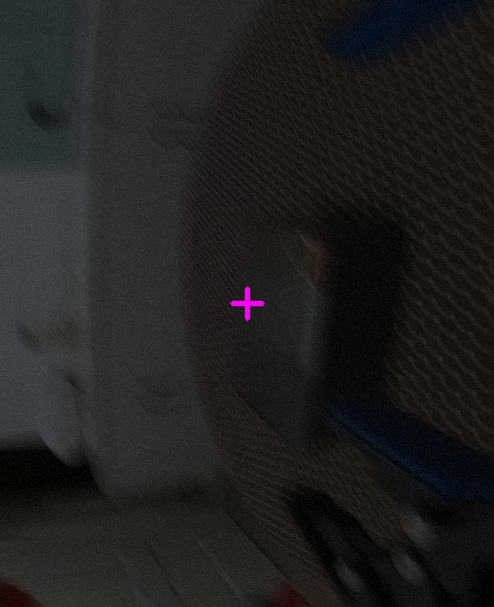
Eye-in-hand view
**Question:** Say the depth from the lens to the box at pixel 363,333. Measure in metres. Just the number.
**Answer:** 0.26

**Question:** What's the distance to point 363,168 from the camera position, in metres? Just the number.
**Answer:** 0.29

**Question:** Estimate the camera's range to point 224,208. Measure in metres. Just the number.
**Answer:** 0.48

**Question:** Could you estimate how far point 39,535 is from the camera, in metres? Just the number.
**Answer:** 1.94

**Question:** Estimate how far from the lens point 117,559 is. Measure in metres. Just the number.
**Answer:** 1.90

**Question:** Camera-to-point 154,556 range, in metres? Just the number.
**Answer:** 1.97

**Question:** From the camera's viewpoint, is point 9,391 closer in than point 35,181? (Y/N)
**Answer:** N

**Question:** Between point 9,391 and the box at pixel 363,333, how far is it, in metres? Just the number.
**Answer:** 1.63

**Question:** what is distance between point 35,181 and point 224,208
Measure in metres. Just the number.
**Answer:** 1.09

